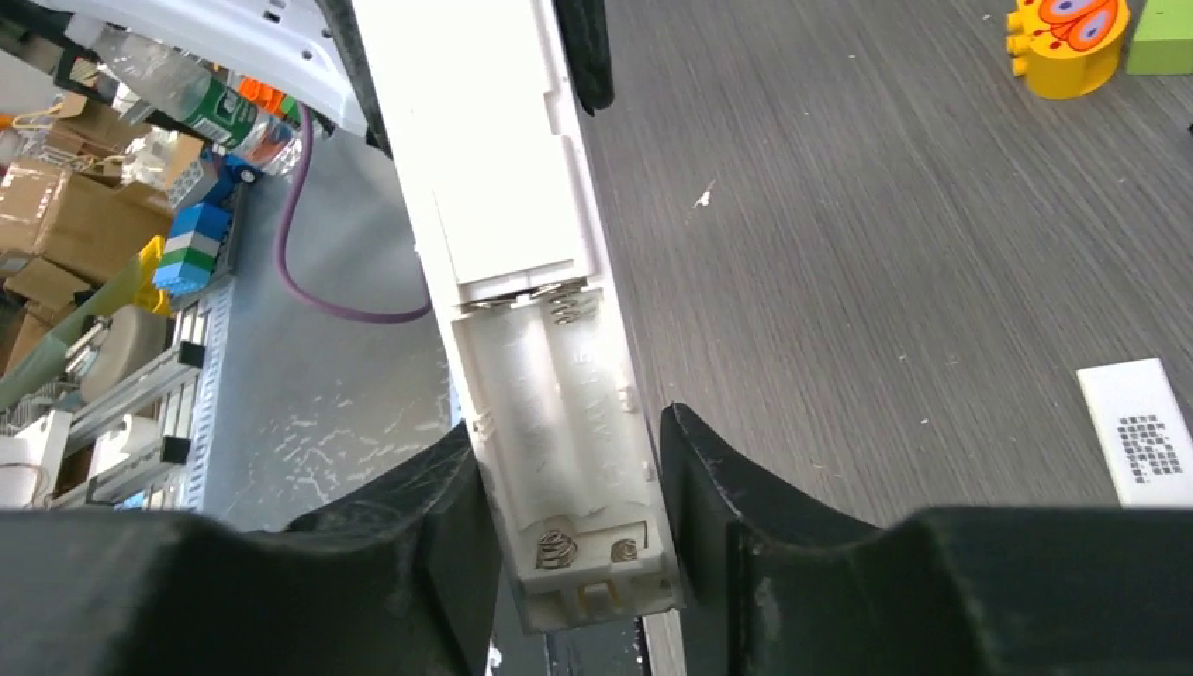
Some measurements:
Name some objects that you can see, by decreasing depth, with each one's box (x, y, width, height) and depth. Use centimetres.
- cardboard box: [45, 92, 106, 66]; 356.7 cm
- cardboard box: [0, 159, 173, 127]; 284.0 cm
- cardboard box: [4, 258, 86, 66]; 281.6 cm
- blue toy block: [169, 203, 63, 38]; 73.9 cm
- blue toy block: [153, 263, 58, 33]; 70.9 cm
- yellow toy block: [1007, 0, 123, 99]; 29.1 cm

